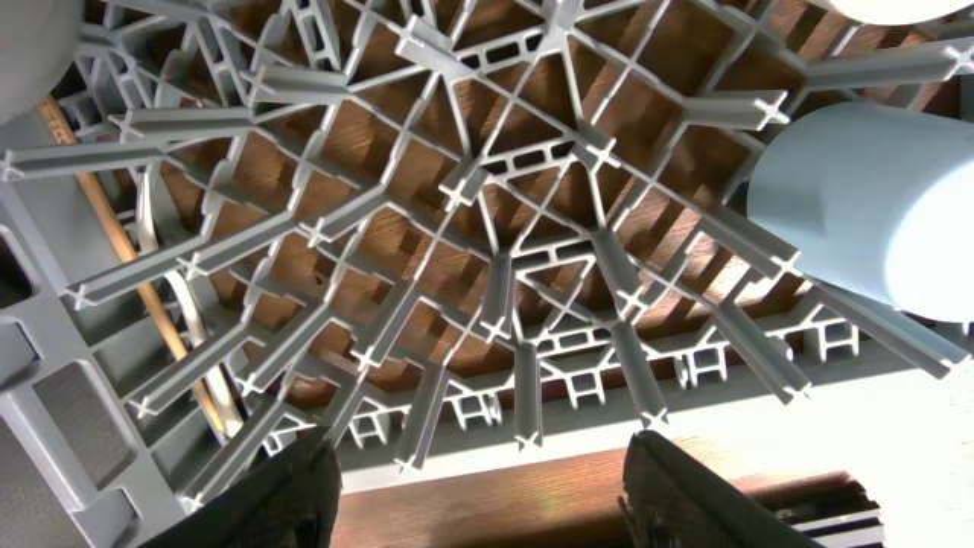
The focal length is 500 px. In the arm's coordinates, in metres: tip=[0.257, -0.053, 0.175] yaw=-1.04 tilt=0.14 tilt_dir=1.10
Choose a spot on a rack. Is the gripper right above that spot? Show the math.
Rack: pixel (502, 274)
Where the gripper would land: (508, 242)
Offset right in the picture ≈ -0.001 m
Offset up in the picture ≈ -0.008 m
Picture right, in the arm's axes = (cos(yaw), sin(yaw)) = (cos(-1.04), sin(-1.04)) = (0.506, -0.862)
Picture up, in the arm's axes = (-sin(yaw), cos(yaw)) = (0.862, 0.506)
Move = offset right * picture right + offset up * picture up = -0.001 * (0.506, -0.862) + (-0.008) * (0.862, 0.506) = (-0.007, -0.003) m
New position = tip + move = (0.257, -0.053) + (-0.007, -0.003) = (0.250, -0.056) m
Length of the move = sqrt((-0.007)^2 + (-0.003)^2) = 0.008 m
Lined up (within 0.02 m)? 0.008 < 0.02, so yes
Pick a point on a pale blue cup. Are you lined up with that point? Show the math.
Pale blue cup: pixel (868, 200)
Where the gripper would land: (508, 242)
Offset right in the picture ≈ 0.118 m
Offset up in the picture ≈ 0.037 m
Picture right, in the arm's axes = (cos(yaw), sin(yaw)) = (cos(-1.04), sin(-1.04)) = (0.506, -0.862)
Picture up, in the arm's axes = (-sin(yaw), cos(yaw)) = (0.862, 0.506)
Move = offset right * picture right + offset up * picture up = 0.118 * (0.506, -0.862) + 0.037 * (0.862, 0.506) = (0.092, -0.083) m
New position = tip + move = (0.257, -0.053) + (0.092, -0.083) = (0.349, -0.136) m
Length of the move = sqrt(0.092^2 + (-0.083)^2) = 0.124 m
Lined up (within 0.02 m)? 0.124 >= 0.02, so no
